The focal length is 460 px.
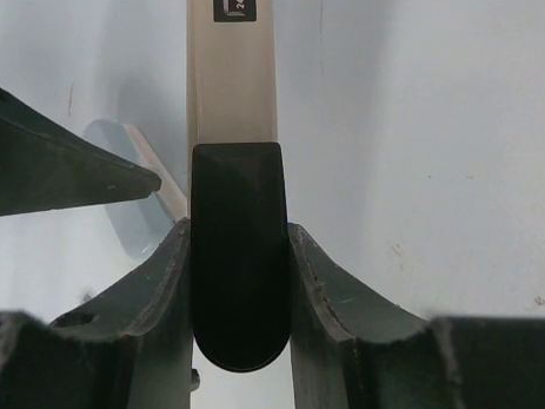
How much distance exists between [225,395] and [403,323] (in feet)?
0.829

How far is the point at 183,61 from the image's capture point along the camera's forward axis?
30.9 centimetres

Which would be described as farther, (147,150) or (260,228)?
(147,150)

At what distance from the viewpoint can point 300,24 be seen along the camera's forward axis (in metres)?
0.273

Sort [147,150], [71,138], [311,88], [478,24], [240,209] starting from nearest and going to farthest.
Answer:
[240,209], [71,138], [478,24], [311,88], [147,150]

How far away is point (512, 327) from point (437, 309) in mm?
225

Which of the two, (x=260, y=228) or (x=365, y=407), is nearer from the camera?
(x=365, y=407)

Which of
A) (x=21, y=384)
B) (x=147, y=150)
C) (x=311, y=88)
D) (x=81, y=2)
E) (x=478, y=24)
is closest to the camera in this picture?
(x=21, y=384)

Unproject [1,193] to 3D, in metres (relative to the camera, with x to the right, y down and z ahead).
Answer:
(-0.110, -0.004, 0.180)

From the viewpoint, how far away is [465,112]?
0.237m

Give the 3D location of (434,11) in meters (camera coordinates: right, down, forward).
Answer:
(0.086, -0.102, 0.242)

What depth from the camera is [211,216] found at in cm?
12.4

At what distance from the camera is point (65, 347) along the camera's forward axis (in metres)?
0.042

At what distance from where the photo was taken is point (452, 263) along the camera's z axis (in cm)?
24.1

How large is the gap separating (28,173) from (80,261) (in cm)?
19.3

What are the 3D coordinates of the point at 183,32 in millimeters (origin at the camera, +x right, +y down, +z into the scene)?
(-62, -118, 309)

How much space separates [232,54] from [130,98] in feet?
0.729

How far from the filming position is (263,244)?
124 millimetres

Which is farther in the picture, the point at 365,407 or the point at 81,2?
the point at 81,2

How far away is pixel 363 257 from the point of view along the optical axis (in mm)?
260

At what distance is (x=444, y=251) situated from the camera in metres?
0.242

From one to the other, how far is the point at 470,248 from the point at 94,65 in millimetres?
290

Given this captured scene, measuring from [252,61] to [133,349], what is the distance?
91 mm
